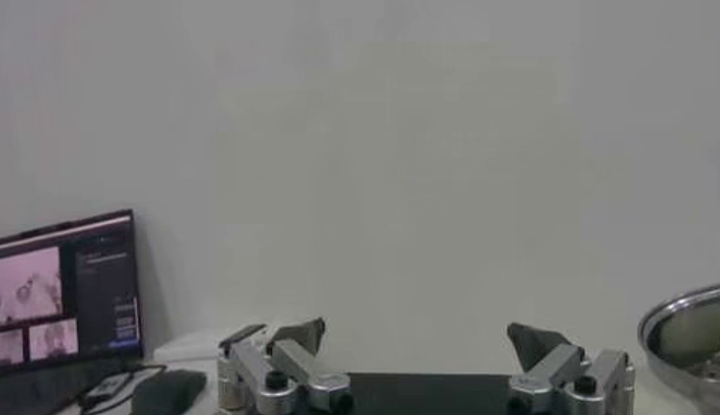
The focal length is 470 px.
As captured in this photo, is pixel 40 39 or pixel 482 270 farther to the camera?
pixel 40 39

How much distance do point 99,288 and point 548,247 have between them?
2.460 ft

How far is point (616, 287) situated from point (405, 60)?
18.46 inches

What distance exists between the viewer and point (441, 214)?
0.72 m

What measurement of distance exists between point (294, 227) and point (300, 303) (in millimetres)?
125

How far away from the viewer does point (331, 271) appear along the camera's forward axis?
77.0cm

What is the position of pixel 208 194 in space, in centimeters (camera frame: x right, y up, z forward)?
(-25.5, 2.1, 82.2)

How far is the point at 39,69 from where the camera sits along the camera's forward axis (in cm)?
90.3

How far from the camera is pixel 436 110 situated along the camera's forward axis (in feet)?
2.37

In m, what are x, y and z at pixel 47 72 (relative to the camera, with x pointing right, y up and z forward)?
(-0.564, 0.245, 0.898)

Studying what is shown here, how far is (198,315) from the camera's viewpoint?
83.0 centimetres

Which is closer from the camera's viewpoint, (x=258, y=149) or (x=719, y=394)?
(x=719, y=394)

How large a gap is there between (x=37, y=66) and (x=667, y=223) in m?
1.10

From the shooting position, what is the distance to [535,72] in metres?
0.68

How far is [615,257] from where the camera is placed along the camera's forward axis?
65.9 centimetres

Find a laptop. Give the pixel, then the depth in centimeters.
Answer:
[50,307], 85.8 centimeters

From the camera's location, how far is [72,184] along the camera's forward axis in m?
0.89

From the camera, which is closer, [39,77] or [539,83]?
[539,83]
